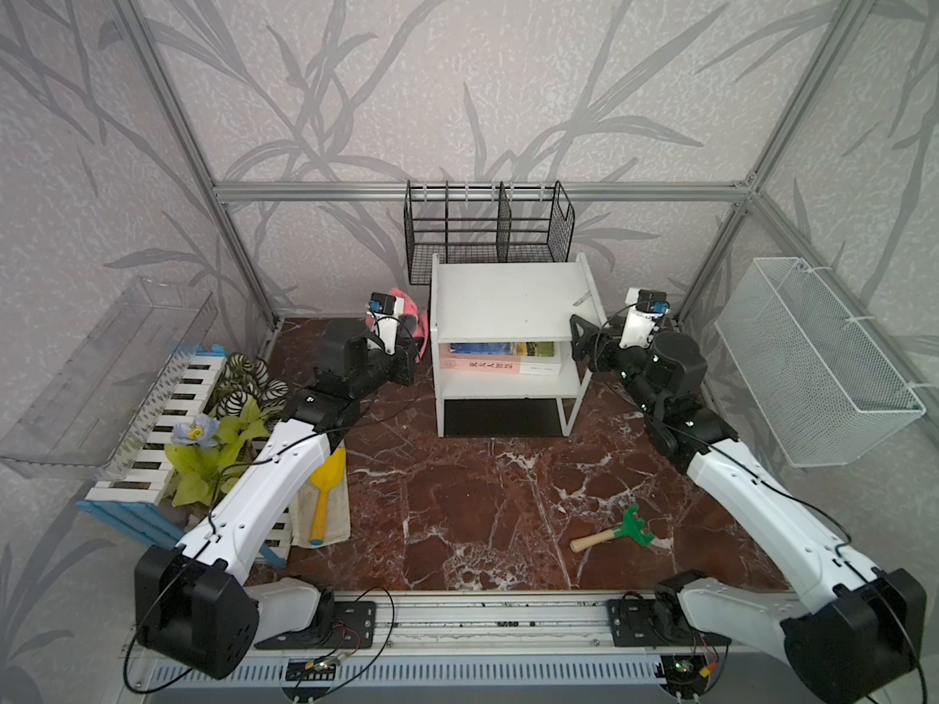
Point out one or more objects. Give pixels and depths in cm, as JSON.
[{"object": "white wire basket", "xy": [809, 393], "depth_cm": 80.4}]
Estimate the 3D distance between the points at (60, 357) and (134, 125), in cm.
42.7
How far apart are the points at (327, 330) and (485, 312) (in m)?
0.275
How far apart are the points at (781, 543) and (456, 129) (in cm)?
85.8
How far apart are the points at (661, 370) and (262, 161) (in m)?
0.889
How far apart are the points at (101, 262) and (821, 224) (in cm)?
126.1
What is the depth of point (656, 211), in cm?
103.2
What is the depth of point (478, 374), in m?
0.885
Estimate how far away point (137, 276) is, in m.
0.763
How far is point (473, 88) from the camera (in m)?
0.827
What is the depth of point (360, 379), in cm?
62.7
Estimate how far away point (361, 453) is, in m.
0.969
